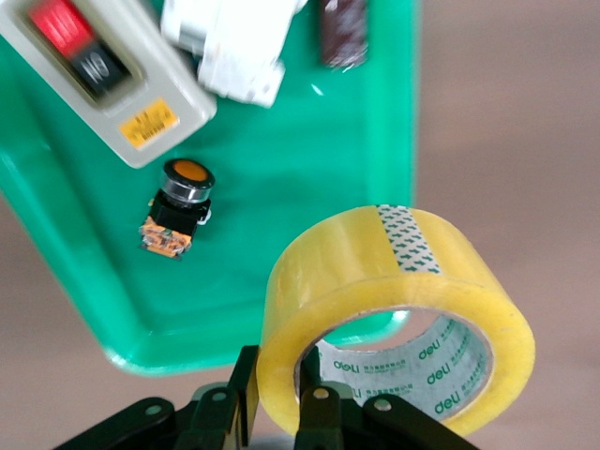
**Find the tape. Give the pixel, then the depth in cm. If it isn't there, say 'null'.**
(394,300), 12.3 centimeters

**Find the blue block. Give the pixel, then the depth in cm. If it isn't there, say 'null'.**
null

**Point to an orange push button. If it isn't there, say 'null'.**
(183,193)

